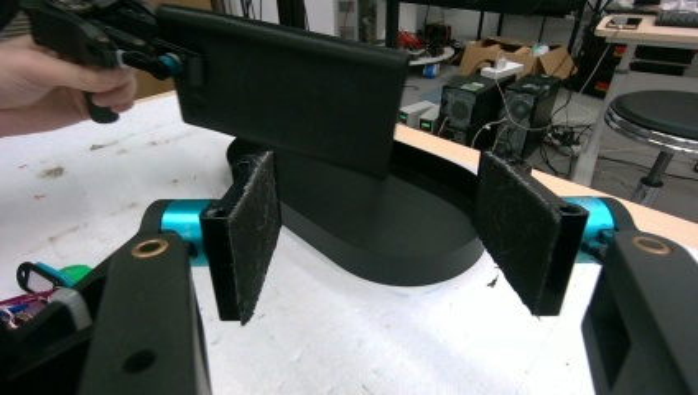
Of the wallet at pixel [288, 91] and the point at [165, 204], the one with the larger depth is the wallet at pixel [288, 91].
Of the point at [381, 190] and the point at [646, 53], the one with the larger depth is the point at [646, 53].
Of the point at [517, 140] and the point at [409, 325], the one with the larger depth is the point at [517, 140].
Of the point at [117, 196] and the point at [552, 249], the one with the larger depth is the point at [117, 196].
